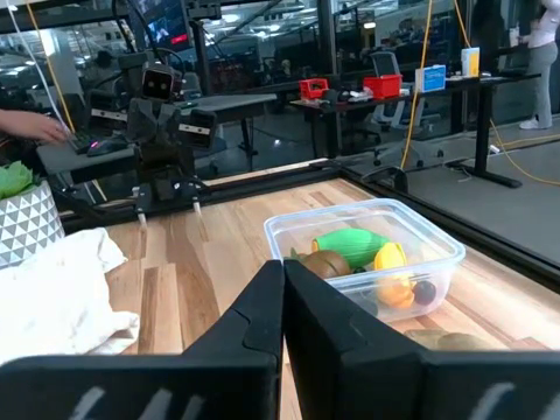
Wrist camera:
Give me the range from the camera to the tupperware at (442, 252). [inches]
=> It's roughly 14.8 inches from the lens.
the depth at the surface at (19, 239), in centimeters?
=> 50.1 centimeters from the camera.
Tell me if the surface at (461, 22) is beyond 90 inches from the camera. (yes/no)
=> Yes
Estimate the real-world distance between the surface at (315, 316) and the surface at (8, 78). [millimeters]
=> My estimate is 3873 millimeters.
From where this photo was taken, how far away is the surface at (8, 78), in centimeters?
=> It's about 298.6 centimeters away.
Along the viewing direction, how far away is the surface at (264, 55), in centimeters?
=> It's 363.6 centimeters away.
